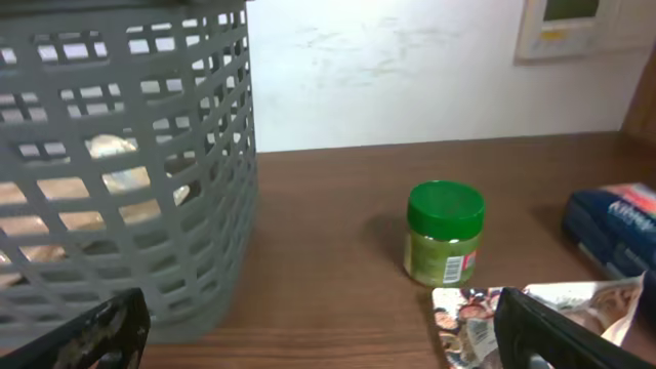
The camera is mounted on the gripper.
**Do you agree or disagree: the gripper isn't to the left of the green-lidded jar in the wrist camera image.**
Disagree.

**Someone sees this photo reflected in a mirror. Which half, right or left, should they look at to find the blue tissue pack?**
Left.

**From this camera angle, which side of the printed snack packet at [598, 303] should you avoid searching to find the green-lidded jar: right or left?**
Right.

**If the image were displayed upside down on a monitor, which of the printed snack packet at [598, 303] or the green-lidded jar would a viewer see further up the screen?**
The printed snack packet.

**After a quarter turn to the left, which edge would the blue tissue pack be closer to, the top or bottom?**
Top.

